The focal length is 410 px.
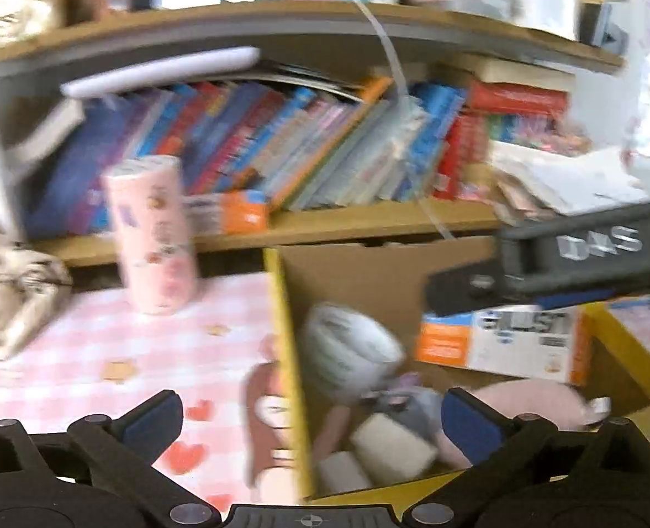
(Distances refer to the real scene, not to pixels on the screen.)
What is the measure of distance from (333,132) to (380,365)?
35.2 centimetres

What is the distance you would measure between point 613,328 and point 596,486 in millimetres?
245

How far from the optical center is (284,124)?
0.525 meters

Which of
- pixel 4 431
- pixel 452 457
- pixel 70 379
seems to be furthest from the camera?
pixel 70 379

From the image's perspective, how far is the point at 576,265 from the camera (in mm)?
95

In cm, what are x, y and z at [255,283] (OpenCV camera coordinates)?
(-8.4, 2.3, 49.6)

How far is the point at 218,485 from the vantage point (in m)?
0.260

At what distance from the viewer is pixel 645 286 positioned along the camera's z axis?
90 mm

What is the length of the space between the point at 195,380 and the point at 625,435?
346mm

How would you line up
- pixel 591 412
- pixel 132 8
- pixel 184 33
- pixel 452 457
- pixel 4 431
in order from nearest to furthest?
pixel 4 431 → pixel 591 412 → pixel 452 457 → pixel 132 8 → pixel 184 33

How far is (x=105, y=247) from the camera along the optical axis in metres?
0.496

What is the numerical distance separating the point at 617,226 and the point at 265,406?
0.301m

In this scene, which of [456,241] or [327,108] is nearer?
[456,241]

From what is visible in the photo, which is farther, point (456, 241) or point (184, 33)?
point (184, 33)

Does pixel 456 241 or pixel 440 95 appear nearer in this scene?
pixel 456 241

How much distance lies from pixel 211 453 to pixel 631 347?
32.0cm

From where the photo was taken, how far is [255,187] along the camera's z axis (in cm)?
56.5

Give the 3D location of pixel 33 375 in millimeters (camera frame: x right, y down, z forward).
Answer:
(-302, 111, 339)

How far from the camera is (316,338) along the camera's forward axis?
0.302 metres

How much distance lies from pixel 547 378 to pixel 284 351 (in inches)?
6.99

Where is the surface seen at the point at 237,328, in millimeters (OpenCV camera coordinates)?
(-91, 67, 420)

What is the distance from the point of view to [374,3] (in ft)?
1.351

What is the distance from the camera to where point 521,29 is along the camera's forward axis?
44.3cm
